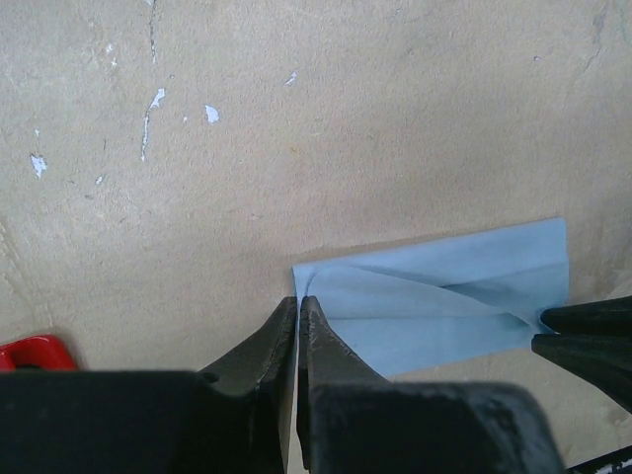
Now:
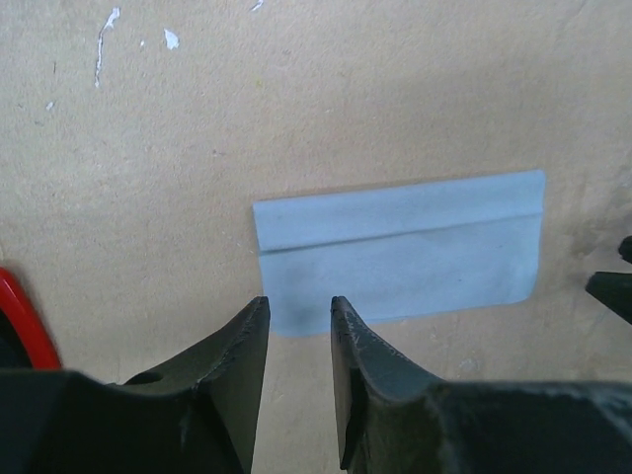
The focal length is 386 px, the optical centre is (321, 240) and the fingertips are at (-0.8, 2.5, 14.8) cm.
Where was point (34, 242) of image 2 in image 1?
[81, 309]
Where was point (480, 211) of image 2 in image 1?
[506, 261]
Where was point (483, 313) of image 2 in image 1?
[514, 355]
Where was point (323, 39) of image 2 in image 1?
[352, 106]
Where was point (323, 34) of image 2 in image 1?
[352, 101]
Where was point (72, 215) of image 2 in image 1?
[118, 281]
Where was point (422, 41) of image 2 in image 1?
[443, 104]
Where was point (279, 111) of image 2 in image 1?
[313, 173]
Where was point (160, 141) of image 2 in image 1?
[201, 207]
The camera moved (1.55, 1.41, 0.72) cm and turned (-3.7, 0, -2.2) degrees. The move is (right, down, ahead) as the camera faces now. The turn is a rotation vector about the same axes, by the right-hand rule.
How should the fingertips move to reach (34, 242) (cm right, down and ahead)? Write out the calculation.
Match in image 1: (81, 309)
Lens distortion: small
With the camera's turn undone = (81, 309) rotated by (3.7, 0, 2.2) degrees = (81, 274)
Parallax in x = 81 - 34 = 47 px
Pixels from centre = 81 - 321 = -240 px
Depth = (focal length × move right - pixels from centre × move ahead) / parallax = (386 × 1.55 - (-240) × 0.72) / 47 = (598.3 - (-172.8)) / 47 = 771.1 / 47 = 16.4 cm
Right of the camera ≈ -12.4 cm
Down from the camera ≈ 0.1 cm
Offset = (right, down, depth) - fingertips = (-12.4, 0.1, 16.4) - (-0.8, 2.5, 14.8) = (-11.6, -2.4, 1.6) cm
Between the fingers? no
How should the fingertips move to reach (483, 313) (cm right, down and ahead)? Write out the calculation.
Match in image 1: (514, 355)
Lens distortion: small
With the camera's turn undone = (514, 355) rotated by (3.7, 0, 2.2) degrees = (507, 335)
Parallax in x = 507 - 483 = 24 px
Pixels from centre = 507 - 321 = 186 px
Depth = (focal length × move right - pixels from centre × move ahead) / parallax = (386 × 1.55 - 186 × 0.72) / 24 = (598.3 - 133.92) / 24 = 464.38 / 24 = 19.3 cm
Right of the camera = (x - centre x) × depth / focal length = (483 - 321) × 19.3 / 386 = 8.1 cm
Down from the camera = (y - centre y) × depth / focal length = (313 - 240) × 19.3 / 386 = 3.7 cm
Offset = (right, down, depth) - fingertips = (8.1, 3.7, 19.3) - (-0.8, 2.5, 14.8) = (8.9, 1.2, 4.5) cm
Between the fingers? no
